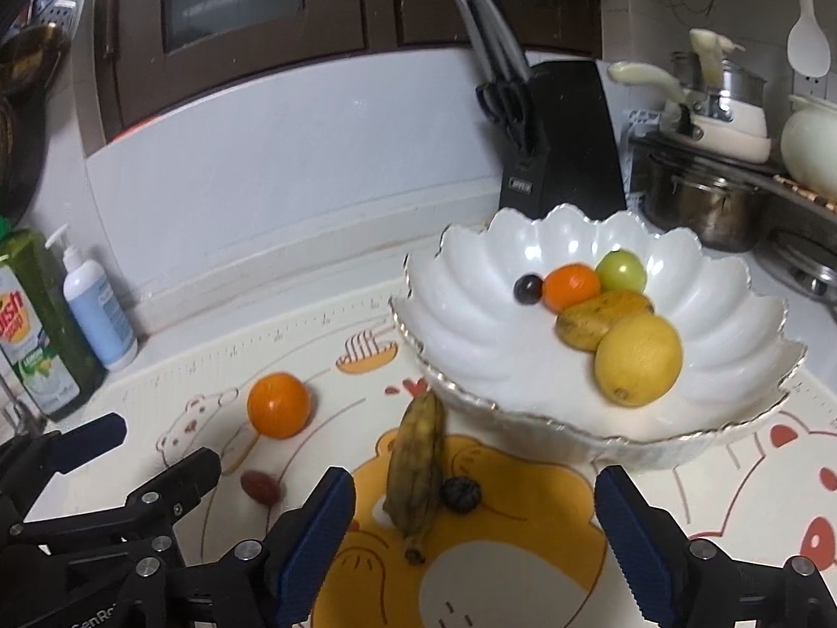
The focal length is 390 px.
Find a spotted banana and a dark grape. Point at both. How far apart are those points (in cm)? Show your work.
Spotted banana: at (417, 467), depth ≈ 19.2 cm
Dark grape: at (462, 494), depth ≈ 19.2 cm
Gap across the image ≈ 2.7 cm
Depth gap = 19.2 − 19.2 = 0.0 cm
Total distance = √(gap across the image² + depth gap²) = √(2.7² + 0.0²) = 2.7 cm
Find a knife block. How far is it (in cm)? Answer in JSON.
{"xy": [555, 142], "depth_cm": 36.3}
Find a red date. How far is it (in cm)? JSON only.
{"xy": [260, 485], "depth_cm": 19.5}
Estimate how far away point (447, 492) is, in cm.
19.2
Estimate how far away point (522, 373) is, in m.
0.27
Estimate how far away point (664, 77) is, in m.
0.31
